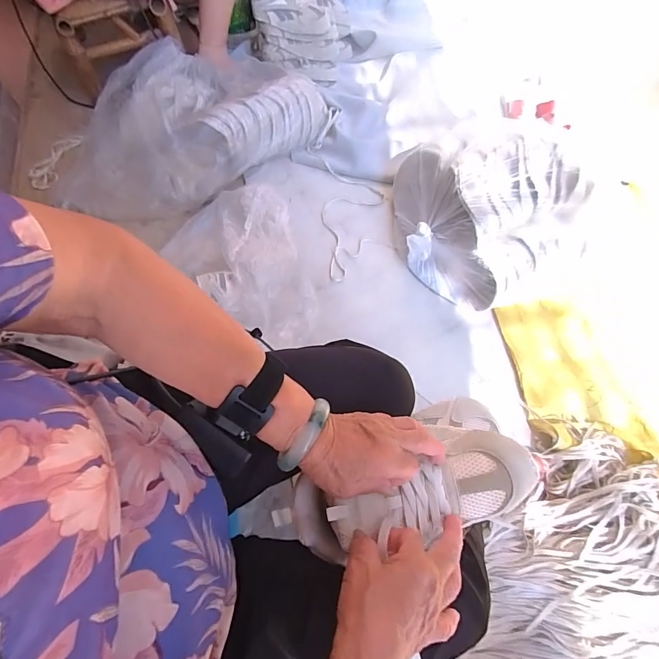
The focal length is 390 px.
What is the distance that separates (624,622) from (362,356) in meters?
0.64

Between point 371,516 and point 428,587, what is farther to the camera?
point 371,516

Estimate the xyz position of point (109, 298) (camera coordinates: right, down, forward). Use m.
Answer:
(-0.140, -0.020, 0.250)

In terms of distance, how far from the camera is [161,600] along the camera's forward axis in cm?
24.7

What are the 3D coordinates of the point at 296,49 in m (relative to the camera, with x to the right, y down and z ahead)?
(-0.094, -0.786, 1.100)

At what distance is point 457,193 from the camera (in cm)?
82.4

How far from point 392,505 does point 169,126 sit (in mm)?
962

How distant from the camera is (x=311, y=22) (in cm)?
108.0

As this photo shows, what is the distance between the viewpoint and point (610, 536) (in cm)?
66.4

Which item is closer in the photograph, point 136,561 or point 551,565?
point 136,561

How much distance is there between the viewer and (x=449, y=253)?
2.850ft

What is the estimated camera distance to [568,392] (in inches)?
33.50

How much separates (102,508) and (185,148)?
92.0 centimetres

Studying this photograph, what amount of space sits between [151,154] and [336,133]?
47.1cm

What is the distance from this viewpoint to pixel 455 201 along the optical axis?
2.709 feet

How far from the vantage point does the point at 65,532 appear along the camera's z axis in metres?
0.19

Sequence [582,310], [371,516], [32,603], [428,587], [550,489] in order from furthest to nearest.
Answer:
1. [582,310]
2. [550,489]
3. [371,516]
4. [428,587]
5. [32,603]

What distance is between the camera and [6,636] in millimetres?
156

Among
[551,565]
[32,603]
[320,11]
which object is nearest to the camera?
[32,603]

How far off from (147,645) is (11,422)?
0.16 meters

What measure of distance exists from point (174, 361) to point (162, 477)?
8.7 centimetres

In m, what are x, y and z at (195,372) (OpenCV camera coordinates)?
(-0.097, 0.031, 0.284)

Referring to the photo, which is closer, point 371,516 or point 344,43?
point 371,516
